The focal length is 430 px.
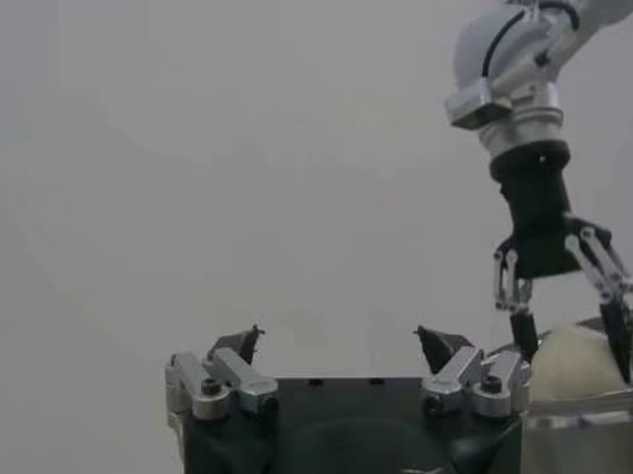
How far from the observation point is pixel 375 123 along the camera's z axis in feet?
2.310

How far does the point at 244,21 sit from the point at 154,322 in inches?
19.49

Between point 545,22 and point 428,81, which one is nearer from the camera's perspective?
point 545,22

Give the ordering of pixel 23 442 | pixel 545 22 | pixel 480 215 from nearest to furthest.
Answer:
pixel 545 22, pixel 23 442, pixel 480 215

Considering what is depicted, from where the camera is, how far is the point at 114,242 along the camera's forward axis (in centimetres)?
59.2

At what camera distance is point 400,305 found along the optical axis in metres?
0.658

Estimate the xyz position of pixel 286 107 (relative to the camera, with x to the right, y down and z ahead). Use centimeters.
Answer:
(-4.7, -20.5, 67.9)

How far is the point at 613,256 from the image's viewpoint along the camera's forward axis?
1.061 feet

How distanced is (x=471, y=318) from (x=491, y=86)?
441 mm

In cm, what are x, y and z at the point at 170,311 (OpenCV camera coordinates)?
(-20.3, 10.3, 58.9)

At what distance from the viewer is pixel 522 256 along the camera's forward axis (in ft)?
1.212

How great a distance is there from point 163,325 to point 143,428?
0.135 m

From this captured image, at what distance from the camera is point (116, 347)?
0.568 meters

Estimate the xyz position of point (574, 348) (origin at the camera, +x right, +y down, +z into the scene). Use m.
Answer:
(0.203, 0.088, 0.332)

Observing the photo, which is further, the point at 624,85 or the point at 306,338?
the point at 624,85

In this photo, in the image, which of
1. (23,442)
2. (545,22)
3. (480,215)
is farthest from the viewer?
(480,215)

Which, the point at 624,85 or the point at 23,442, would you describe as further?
the point at 624,85

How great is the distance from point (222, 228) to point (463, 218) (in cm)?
39.1

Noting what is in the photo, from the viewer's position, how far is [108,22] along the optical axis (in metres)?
0.651

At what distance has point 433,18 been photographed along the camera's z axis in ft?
2.527

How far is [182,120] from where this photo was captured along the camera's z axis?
2.105 feet

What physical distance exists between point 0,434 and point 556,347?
63.9 cm

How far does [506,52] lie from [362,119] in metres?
0.380
